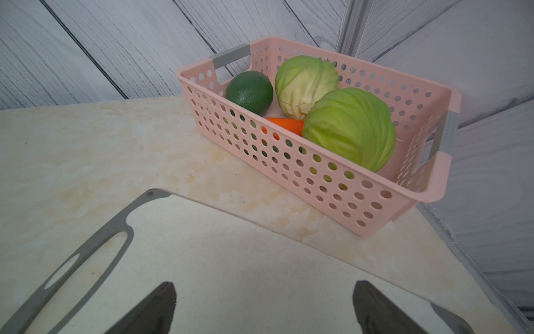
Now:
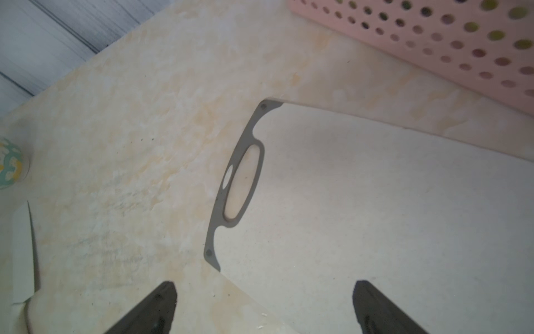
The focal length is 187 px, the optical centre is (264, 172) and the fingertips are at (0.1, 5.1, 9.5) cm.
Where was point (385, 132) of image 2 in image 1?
[258, 234]
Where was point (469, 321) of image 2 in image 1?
out of view
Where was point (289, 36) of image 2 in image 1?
[194, 147]
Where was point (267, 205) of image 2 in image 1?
[104, 317]
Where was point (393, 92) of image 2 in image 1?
[266, 202]
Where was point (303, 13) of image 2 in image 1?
[208, 135]
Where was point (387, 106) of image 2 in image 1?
[262, 212]
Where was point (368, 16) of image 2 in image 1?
[246, 146]
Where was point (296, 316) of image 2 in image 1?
out of view
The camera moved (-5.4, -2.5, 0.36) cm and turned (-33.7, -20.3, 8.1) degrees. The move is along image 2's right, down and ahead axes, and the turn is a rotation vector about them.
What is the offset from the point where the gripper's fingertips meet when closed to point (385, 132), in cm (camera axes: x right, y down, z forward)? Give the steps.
Match in image 1: (258, 234)
Lens distortion: small
Corrected for the turn = (258, 234) rotated by (33.7, 20.3, -8.1) degrees = (329, 115)
Shift in x = 329 - 385 = -56 px
Pixels from centre = 329 - 264 = 65 px
Depth = (focal length · move right - pixels from centre · move ahead) / shift = (187 · (-5.4) - 65 · 0.36) / (-56) = (-1009.8 - 23.4) / (-56) = -1033.2 / (-56) = 18.4 cm
Right of the camera ≈ 12.0 cm
Down from the camera ≈ -3.7 cm
From the fingertips = (right, down, depth) - fingertips = (12.0, -3.7, 18.4) - (0.1, 5.1, 9.5) = (11.9, -8.8, 8.9) cm
Would the fingertips close on that exact spot? no
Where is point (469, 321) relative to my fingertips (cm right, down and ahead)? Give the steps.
Match in image 1: out of view, so can't triangulate
Depth ≈ 14.7 cm
Right of the camera ≈ 16.2 cm
Down from the camera ≈ 10.9 cm
From the fingertips = (right, down, depth) - fingertips = (16.2, 10.9, 14.7) - (0.1, 5.1, 9.5) = (16.1, 5.8, 5.2) cm
Would the fingertips close on that exact spot? no
